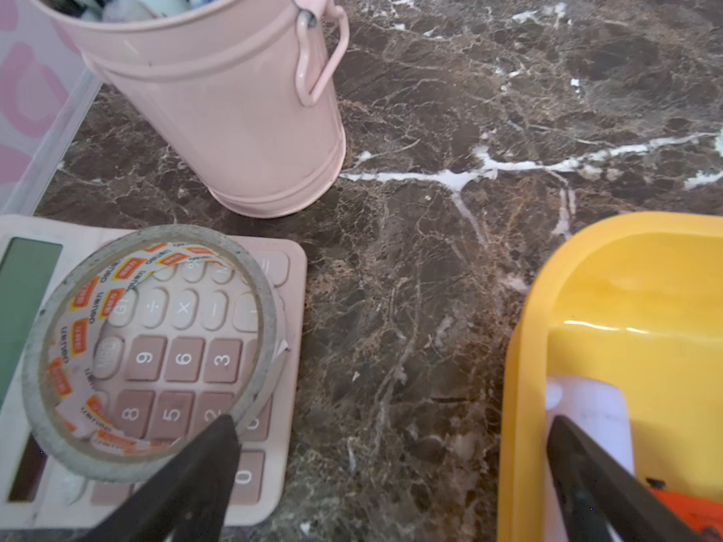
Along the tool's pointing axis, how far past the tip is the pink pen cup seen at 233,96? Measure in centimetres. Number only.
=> 7.2
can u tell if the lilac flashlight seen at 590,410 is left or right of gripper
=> right
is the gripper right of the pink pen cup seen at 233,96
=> Yes
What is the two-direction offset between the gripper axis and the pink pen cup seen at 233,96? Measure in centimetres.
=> 5.9 to the left, then 7.6 up
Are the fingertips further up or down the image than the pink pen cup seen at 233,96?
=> Down
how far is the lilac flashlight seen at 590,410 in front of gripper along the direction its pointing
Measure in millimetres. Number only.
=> 25
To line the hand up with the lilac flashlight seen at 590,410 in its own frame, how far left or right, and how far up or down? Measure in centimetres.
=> 7.6 to the right, then 2.4 down
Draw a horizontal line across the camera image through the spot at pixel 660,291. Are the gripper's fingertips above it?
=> No
